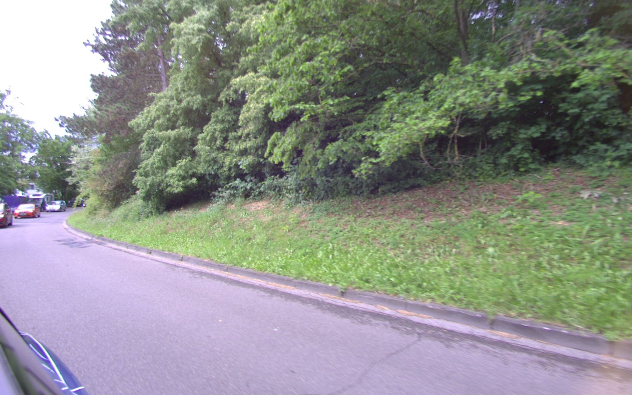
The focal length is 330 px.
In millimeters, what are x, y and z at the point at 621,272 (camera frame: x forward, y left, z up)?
(4051, -3830, -912)

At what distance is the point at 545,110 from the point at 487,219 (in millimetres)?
3714

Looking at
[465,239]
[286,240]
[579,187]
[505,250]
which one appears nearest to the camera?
[505,250]

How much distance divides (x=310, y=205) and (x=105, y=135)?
49.1ft

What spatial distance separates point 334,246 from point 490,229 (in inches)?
117

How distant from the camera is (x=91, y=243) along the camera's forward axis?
14516 millimetres

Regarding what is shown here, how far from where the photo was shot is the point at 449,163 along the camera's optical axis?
8.72 meters

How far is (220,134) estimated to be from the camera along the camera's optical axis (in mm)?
12983

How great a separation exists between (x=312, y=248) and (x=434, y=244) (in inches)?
98.9

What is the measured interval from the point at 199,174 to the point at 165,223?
2.67 m

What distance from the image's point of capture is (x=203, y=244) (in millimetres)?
9612

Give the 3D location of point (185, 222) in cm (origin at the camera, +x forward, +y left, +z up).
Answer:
(1317, 505, -100)

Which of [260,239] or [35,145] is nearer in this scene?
[260,239]

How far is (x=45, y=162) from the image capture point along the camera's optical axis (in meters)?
64.8

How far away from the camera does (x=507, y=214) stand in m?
6.01

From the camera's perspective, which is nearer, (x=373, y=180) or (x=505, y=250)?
(x=505, y=250)

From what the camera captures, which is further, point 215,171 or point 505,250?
point 215,171

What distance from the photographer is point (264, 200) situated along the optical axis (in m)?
12.5

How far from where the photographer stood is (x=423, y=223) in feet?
22.4

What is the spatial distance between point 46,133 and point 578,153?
72549 mm

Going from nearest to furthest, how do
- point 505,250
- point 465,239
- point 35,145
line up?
1. point 505,250
2. point 465,239
3. point 35,145

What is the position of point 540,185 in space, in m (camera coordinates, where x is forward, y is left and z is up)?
(6.98, -4.88, 0.24)

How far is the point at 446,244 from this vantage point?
5.85 m
